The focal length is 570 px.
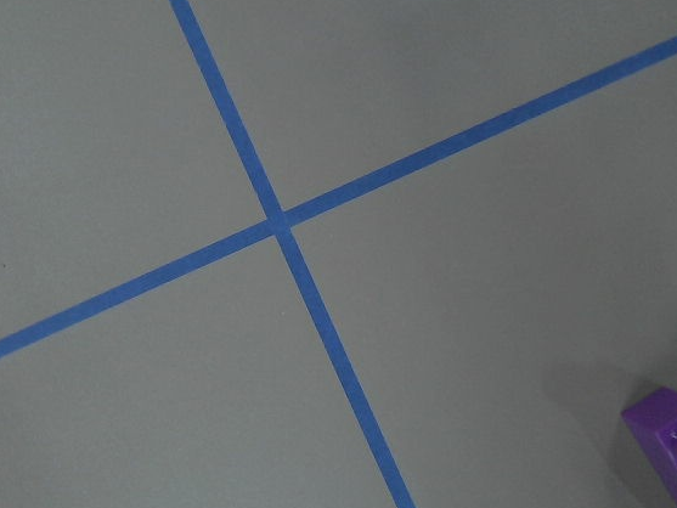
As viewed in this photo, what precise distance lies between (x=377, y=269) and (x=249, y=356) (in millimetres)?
92

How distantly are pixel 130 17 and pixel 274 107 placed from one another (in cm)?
10.0

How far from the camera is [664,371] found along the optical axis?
1.097ft

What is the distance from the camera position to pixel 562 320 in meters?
0.335

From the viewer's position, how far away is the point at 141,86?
0.337 meters

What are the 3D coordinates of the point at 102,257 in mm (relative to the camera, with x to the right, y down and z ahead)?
(-140, 2, 337)

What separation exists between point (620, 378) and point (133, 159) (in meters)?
0.318

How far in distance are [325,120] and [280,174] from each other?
41 millimetres

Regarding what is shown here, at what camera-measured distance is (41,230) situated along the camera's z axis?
337 mm

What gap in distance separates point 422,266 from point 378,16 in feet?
0.495

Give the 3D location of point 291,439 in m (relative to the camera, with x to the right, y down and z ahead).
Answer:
(-0.028, 0.110, 0.336)

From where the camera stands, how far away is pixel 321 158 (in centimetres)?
33.6

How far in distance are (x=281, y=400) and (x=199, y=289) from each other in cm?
8.2

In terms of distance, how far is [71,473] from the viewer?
337 millimetres

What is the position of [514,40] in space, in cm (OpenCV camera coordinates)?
(10.5, -12.7, 33.5)

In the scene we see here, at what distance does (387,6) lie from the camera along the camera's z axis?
0.336m

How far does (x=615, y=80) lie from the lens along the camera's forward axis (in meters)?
0.334

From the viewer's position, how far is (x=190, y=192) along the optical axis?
13.25 inches
